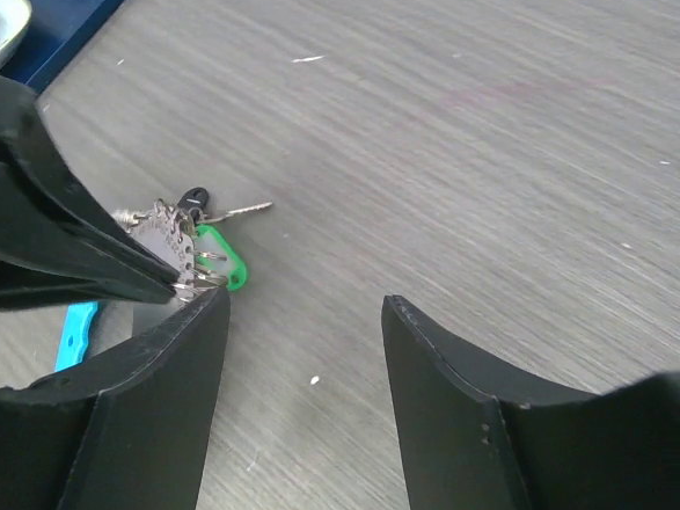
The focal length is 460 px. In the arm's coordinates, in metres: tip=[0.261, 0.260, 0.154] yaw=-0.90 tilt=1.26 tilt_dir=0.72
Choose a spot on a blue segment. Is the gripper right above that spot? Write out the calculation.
Blue segment: pixel (73, 343)
Where the gripper would land: (340, 363)
Gap right in the image ≈ -0.171 m
Gap up in the image ≈ 0.012 m
Image right, in the arm's axes = (cos(yaw), sin(yaw)) = (cos(-0.90), sin(-0.90)) = (0.622, -0.783)
Image up, in the arm's axes = (-sin(yaw), cos(yaw)) = (0.783, 0.622)
Move = gap right × image right + gap up × image up = -0.171 × (0.622, -0.783) + 0.012 × (0.783, 0.622) = (-0.097, 0.141) m
New position = tip + move = (0.261, 0.260) + (-0.097, 0.141) = (0.164, 0.401) m
Distance to move = √((-0.097)² + 0.141²) = 0.171 m
Lined up (within 0.02 m)? 0.171 ≥ 0.02, so no
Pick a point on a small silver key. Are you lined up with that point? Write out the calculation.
Small silver key: pixel (220, 216)
Where the gripper would land: (340, 363)
Gap right in the image ≈ -0.081 m
Gap up in the image ≈ 0.100 m
Image right, in the arm's axes = (cos(yaw), sin(yaw)) = (cos(-0.90), sin(-0.90)) = (0.622, -0.783)
Image up, in the arm's axes = (-sin(yaw), cos(yaw)) = (0.783, 0.622)
Move = gap right × image right + gap up × image up = -0.081 × (0.622, -0.783) + 0.100 × (0.783, 0.622) = (0.028, 0.126) m
New position = tip + move = (0.261, 0.260) + (0.028, 0.126) = (0.289, 0.386) m
Distance to move = √(0.028² + 0.126²) = 0.129 m
Lined up (within 0.02 m)? 0.129 ≥ 0.02, so no
